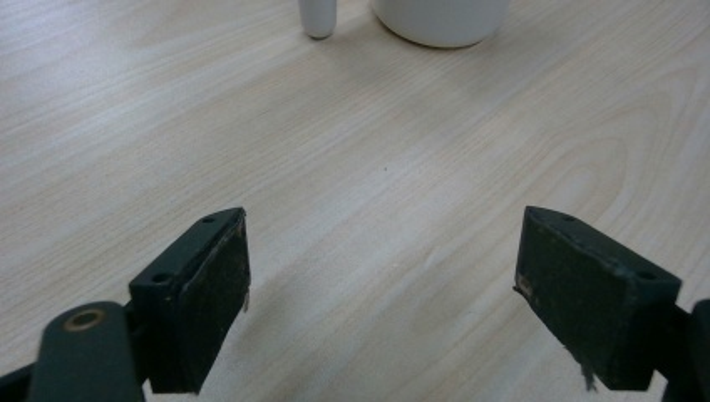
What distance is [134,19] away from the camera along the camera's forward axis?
0.587 feet

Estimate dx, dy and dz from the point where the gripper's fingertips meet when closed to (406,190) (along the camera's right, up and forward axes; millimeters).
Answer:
(10, 12, 25)

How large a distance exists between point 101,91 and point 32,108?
0.084 ft

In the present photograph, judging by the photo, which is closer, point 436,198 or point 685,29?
point 436,198

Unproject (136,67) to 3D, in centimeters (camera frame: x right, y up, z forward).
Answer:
(-9.8, 6.0, 16.2)

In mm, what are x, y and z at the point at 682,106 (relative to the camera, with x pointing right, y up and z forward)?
(157, 45, 173)

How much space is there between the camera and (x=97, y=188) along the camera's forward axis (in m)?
0.130

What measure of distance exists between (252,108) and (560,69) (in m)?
0.151

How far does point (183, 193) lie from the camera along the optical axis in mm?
131

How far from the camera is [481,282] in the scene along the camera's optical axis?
0.400 ft

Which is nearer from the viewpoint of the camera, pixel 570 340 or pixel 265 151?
pixel 570 340

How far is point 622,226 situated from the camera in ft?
0.448

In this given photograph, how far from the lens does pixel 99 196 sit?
0.128 meters

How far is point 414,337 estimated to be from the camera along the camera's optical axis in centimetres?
11.2

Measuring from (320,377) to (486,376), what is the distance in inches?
1.93

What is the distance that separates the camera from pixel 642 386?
0.215ft

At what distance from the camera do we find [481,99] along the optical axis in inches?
6.54

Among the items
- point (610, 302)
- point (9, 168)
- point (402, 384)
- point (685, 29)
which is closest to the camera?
point (610, 302)

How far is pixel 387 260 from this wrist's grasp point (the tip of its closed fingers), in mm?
16

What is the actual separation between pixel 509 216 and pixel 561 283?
0.060 metres

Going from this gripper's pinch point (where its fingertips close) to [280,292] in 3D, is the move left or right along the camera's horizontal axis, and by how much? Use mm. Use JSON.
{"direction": "left", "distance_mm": 33}

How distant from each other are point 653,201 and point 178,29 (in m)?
0.225

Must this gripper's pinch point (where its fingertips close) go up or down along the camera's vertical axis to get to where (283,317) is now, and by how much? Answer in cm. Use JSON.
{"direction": "down", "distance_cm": 2.8}

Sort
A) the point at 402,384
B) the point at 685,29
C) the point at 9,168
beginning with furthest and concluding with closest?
the point at 685,29 > the point at 9,168 > the point at 402,384

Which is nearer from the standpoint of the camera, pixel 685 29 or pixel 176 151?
pixel 176 151

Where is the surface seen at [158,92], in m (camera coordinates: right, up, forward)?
(-0.085, 0.047, 0.155)

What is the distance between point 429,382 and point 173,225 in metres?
0.098
